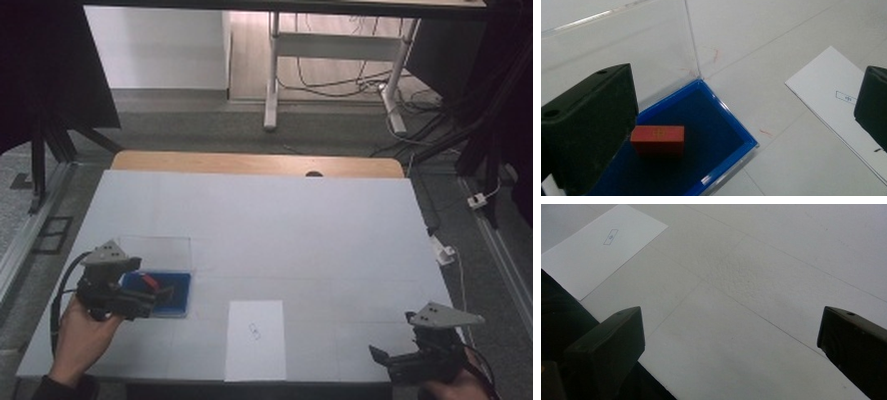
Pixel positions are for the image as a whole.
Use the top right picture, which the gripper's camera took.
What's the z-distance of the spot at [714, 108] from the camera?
20.4 cm.
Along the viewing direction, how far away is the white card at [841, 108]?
23.9 cm.
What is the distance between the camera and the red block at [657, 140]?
14.3 cm.
